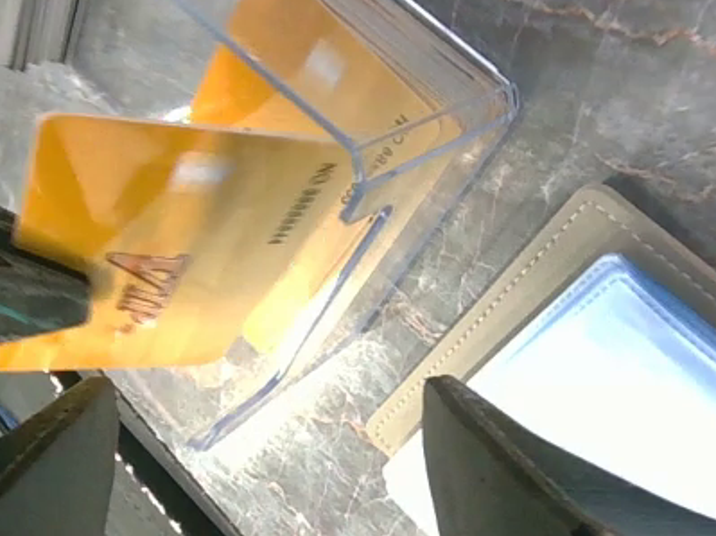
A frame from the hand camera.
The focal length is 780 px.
The depth at the spot at pixel column 566, row 190 is 18 cm.
The estimated distance from the spot at pixel column 200, row 207 to the spot at pixel column 609, row 535 is 9 cm.
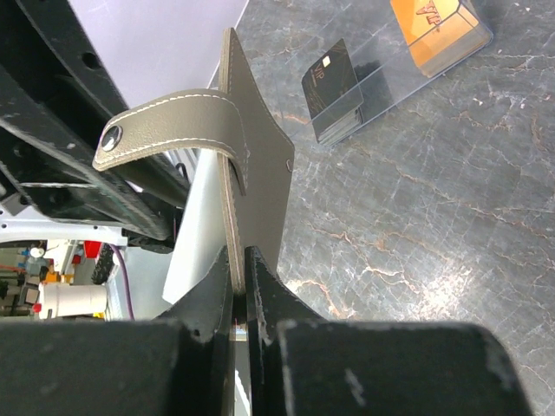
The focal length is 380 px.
The depth at the spot at pixel column 519, row 121 is 30 cm.
The estimated distance from the spot at pixel column 519, row 121 to the spot at pixel column 128, row 144 is 30 cm.
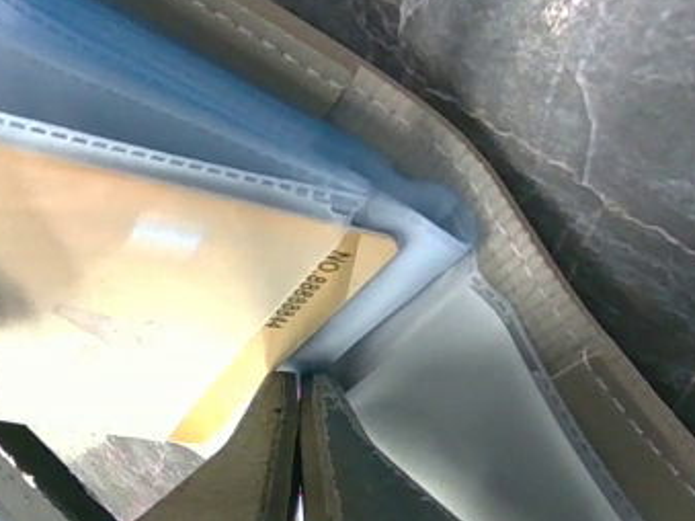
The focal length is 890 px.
The depth at the spot at pixel column 335, row 60 is 11 cm.
The estimated distance from the spot at pixel column 335, row 60 to the spot at pixel column 573, row 501 is 6 cm.
